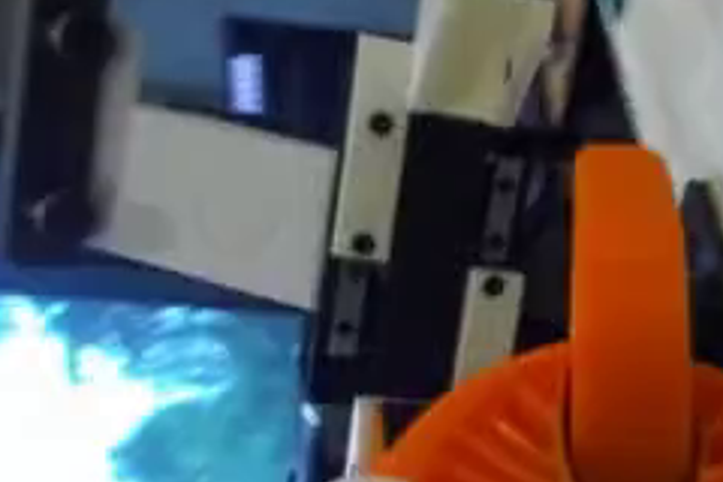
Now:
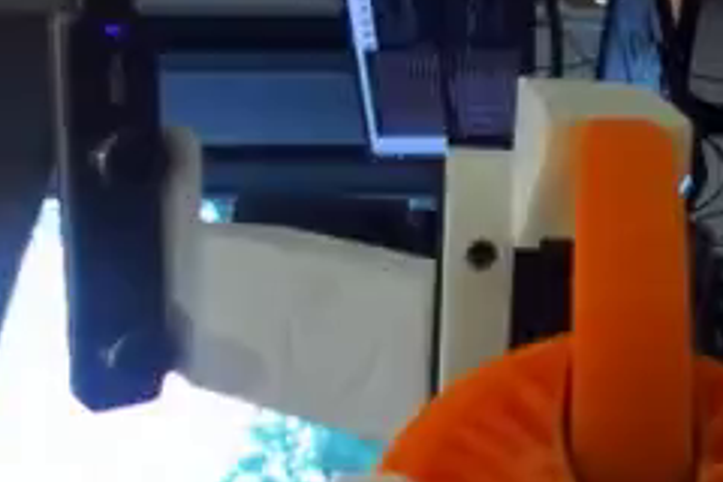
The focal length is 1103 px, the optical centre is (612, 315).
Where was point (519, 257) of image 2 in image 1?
[412, 119]
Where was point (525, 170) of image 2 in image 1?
[422, 43]
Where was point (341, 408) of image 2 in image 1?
[243, 275]
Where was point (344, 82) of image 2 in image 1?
hidden
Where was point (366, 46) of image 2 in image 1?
hidden
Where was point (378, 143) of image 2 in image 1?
hidden
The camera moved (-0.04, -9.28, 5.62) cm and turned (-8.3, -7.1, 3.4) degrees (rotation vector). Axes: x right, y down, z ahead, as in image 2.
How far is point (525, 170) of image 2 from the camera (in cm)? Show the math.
Match in image 1: (422, 43)
Lens distortion: small
Without the rotation = (422, 43) rotated by (8.3, 7.1, -3.4) degrees = (534, -120)
Disparity in y = -120 − 170 = -290 px
Pixels from centre = -120 − 315 = -435 px
Depth = (focal length × move down − pixels from centre × move ahead) / disparity = (1103 × (-9.28) − (-435) × 5.62) / (-290) = (-10235.84 − (-2444.7)) / (-290) = -7791.14 / (-290) = 26.9 cm
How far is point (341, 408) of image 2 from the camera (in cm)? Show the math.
Match in image 1: (243, 275)
Lens distortion: small
Without the rotation = (243, 275) rotated by (8.3, 7.1, -3.4) degrees = (379, 135)
Disparity in y = 135 − 408 = -273 px
Pixels from centre = 135 − 315 = -180 px
Depth = (focal length × move down − pixels from centre × move ahead) / disparity = (1103 × (-9.28) − (-180) × 5.62) / (-273) = (-10235.84 − (-1011.6)) / (-273) = -9224.24 / (-273) = 33.8 cm
